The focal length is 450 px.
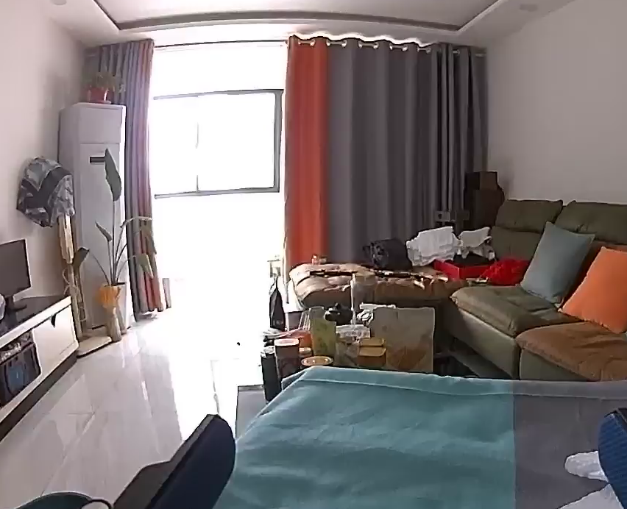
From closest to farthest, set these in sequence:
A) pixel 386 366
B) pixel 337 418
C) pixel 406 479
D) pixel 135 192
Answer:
pixel 406 479
pixel 337 418
pixel 386 366
pixel 135 192

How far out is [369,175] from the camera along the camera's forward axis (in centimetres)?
375.3

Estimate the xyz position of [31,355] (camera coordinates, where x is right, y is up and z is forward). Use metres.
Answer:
(-1.493, -0.470, 1.961)

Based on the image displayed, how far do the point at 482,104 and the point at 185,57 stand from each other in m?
2.689

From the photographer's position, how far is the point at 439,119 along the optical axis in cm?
372.7

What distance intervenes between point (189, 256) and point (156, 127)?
3.849 ft

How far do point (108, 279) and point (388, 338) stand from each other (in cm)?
265.1

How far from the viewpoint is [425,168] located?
12.426 feet

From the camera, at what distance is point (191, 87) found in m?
3.691

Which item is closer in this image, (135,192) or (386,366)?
(386,366)

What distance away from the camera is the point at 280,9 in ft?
10.270

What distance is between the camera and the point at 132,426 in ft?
5.902

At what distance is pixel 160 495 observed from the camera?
3.01 inches

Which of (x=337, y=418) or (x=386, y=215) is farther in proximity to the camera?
(x=386, y=215)

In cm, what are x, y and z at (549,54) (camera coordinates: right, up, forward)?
(161.3, 149.9, 270.9)

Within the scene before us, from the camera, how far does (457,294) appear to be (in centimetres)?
230.6

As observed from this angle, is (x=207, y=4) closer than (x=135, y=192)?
Yes

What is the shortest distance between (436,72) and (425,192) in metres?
1.095

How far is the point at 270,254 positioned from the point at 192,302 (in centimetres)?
81.8

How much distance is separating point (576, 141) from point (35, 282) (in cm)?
364.8

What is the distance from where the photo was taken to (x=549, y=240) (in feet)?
7.286

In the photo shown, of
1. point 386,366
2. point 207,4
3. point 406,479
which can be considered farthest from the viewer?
point 207,4

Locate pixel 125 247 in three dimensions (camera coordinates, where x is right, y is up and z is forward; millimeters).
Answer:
(-1488, 73, 3332)
